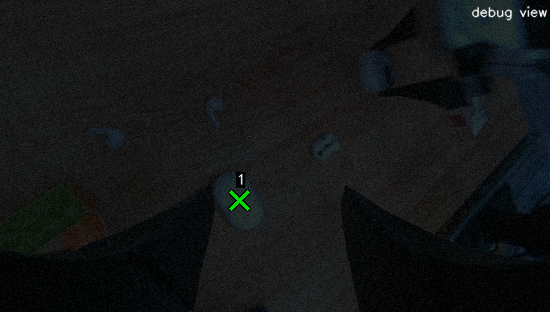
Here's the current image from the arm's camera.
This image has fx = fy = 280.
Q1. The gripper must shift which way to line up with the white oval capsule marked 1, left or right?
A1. left

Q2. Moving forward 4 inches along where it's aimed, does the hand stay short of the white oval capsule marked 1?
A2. no

